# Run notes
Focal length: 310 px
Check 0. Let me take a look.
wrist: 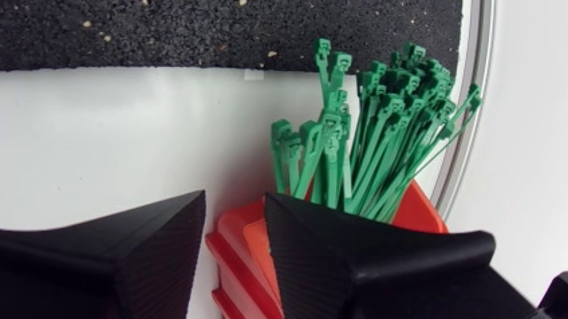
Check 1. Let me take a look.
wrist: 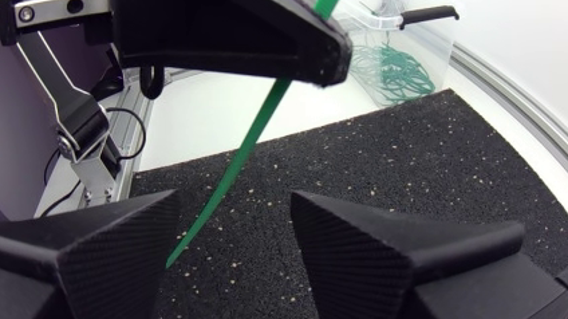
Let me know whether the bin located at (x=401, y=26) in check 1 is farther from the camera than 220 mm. yes
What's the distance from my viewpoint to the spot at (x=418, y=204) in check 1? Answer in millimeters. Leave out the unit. 354
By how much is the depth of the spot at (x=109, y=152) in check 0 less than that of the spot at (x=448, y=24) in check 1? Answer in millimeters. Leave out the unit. 256
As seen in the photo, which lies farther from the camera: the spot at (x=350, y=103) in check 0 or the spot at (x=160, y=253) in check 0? spot at (x=350, y=103) in check 0
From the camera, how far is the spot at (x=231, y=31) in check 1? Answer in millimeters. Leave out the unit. 79
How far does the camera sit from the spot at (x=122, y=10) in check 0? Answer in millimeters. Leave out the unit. 119
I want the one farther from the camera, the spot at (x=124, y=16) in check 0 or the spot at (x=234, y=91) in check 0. spot at (x=234, y=91) in check 0
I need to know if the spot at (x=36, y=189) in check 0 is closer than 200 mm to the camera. yes
